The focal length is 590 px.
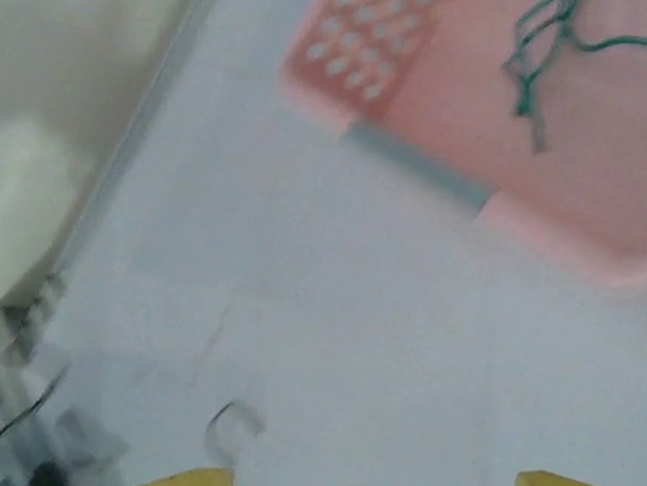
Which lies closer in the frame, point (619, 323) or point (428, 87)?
point (619, 323)

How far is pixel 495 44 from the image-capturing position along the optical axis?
1.053ft

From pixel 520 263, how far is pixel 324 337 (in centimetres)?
12.7

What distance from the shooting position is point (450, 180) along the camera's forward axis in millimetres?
227

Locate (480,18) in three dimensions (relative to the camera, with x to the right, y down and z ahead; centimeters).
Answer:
(8.8, -12.5, 33.1)

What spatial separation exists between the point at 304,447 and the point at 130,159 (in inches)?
12.61

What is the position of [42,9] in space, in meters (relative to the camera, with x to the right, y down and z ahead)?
(-0.240, -0.199, 0.535)

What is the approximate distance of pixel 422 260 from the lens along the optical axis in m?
0.323

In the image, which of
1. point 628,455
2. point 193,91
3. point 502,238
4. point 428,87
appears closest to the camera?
point 628,455

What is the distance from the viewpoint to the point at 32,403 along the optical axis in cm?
55.6

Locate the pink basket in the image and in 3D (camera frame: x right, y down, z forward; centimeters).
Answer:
[368, 18], at (2.4, -11.8, 31.8)

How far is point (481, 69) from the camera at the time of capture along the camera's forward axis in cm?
32.3

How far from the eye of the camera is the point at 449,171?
229mm

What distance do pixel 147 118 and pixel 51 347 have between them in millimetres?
228

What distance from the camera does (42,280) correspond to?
0.667 metres

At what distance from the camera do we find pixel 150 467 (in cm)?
43.0

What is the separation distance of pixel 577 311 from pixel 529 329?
24 mm
